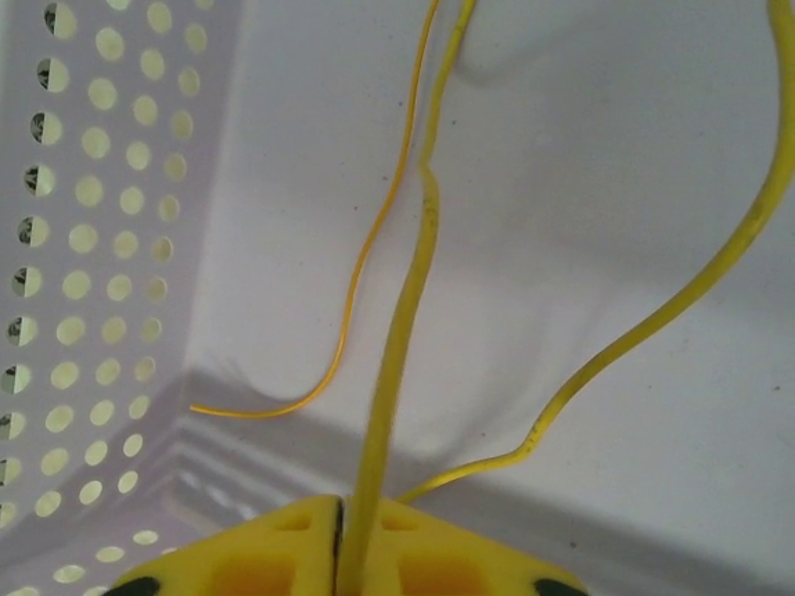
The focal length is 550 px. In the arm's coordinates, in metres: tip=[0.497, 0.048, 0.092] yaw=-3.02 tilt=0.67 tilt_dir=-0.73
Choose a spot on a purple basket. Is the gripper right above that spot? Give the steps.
Purple basket: pixel (90, 264)
Going straight down, the gripper lands at: (463, 449)
Gap right in the image ≈ -0.106 m
Gap up in the image ≈ 0.055 m
Image right, in the arm's axes = (cos(yaw), sin(yaw)) = (cos(-3.02), sin(-3.02)) = (-0.993, -0.121)
Image up, in the arm's axes = (-sin(yaw), cos(yaw)) = (0.121, -0.993)
Move = gap right · image right + gap up · image up = -0.106 · (-0.993, -0.121) + 0.055 · (0.121, -0.993) = (0.112, -0.042) m
New position = tip + move = (0.497, 0.048) + (0.112, -0.042) = (0.609, 0.006) m
Length of the move = √(0.112² + (-0.042)²) = 0.120 m
Lined up (within 0.02 m)? 0.120 ≥ 0.02, so no
